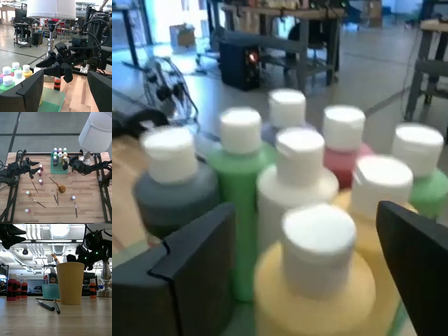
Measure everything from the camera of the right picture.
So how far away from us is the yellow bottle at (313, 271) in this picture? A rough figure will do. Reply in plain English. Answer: The camera is 105 millimetres from the yellow bottle at (313, 271).
